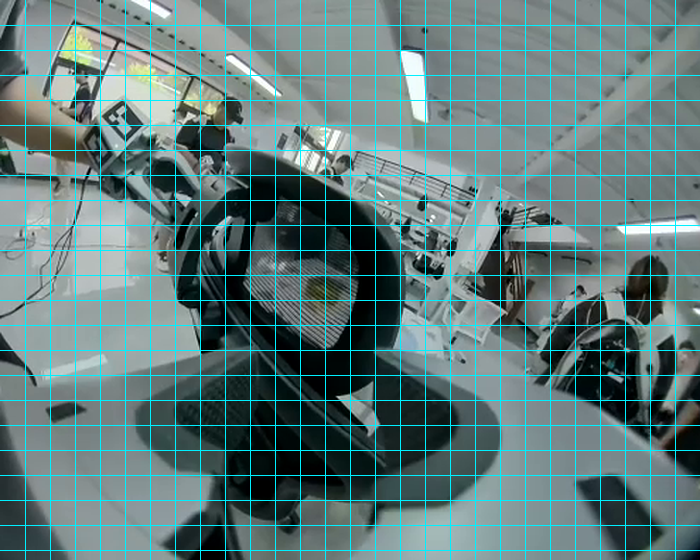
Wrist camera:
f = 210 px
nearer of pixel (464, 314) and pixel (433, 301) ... pixel (464, 314)
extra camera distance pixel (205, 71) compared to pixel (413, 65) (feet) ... 3.8
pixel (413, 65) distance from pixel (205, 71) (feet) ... 14.0
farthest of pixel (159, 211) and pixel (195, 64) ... pixel (195, 64)
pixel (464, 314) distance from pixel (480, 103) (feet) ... 8.1
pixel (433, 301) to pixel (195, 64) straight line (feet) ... 21.0
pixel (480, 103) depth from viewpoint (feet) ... 5.9
